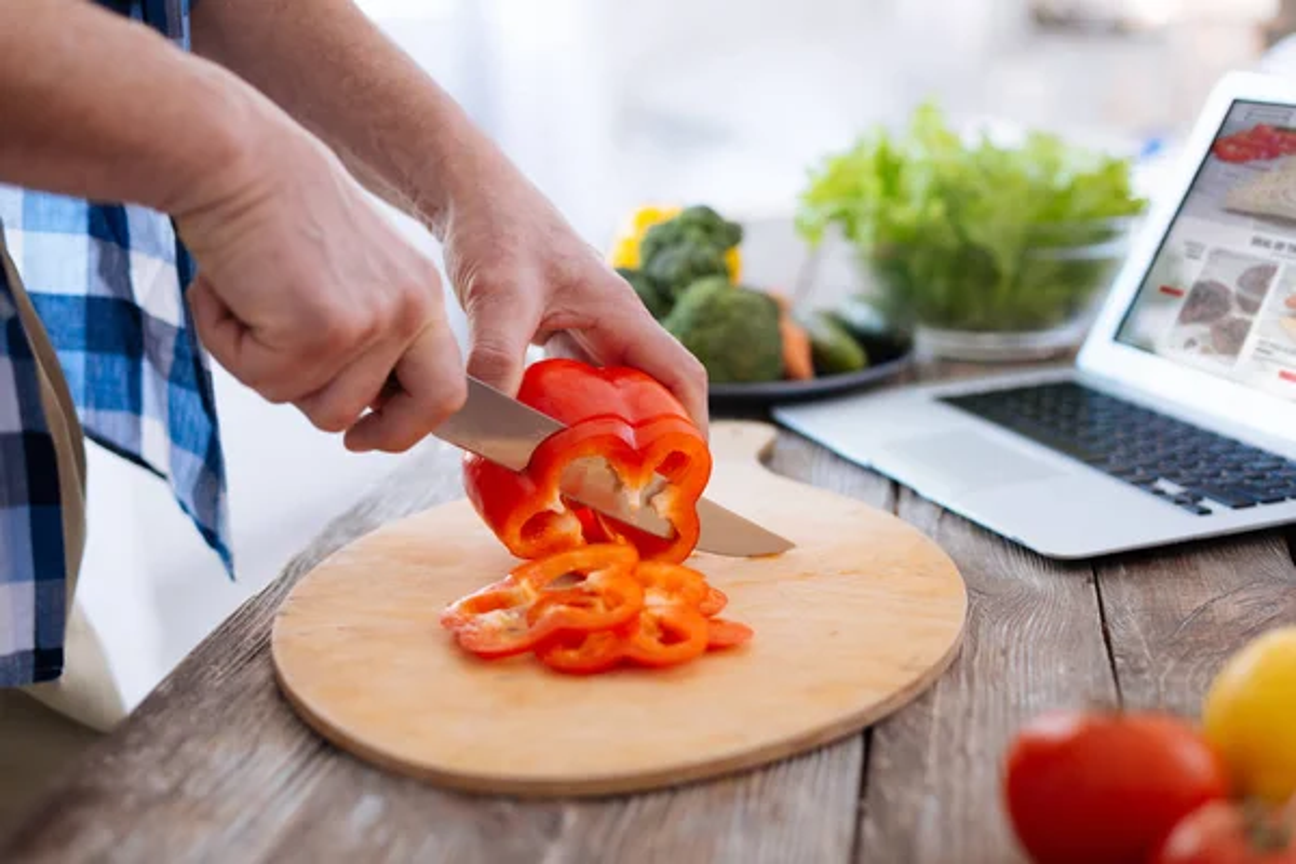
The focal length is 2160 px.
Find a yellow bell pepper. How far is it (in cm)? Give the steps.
Position in the image: (642, 225)
Opposite edges: (618, 234), (741, 258)
Apparent span = √((741 - 618)² + (258 - 234)²) = 125 px
Physical span ≈ 9.1 cm
Depth = focal length × physical span / apparent span = 2160 × 9.1 / 125 = 157.2 cm
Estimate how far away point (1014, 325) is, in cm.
153.5
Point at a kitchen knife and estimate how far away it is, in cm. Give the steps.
Position in the image: (588, 480)
Opposite edges: (454, 415), (787, 549)
Apparent span = √((787 - 454)² + (549 - 415)²) = 359 px
Physical span ≈ 18.7 cm
Depth = focal length × physical span / apparent span = 2160 × 18.7 / 359 = 112.5 cm
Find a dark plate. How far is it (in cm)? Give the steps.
Position in the image: (819, 387)
Opposite edges: (713, 407), (912, 357)
Apparent span = √((912 - 713)² + (407 - 357)²) = 205 px
Physical span ≈ 13.5 cm
Depth = focal length × physical span / apparent span = 2160 × 13.5 / 205 = 142.2 cm
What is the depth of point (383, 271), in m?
0.99
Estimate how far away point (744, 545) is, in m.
1.16
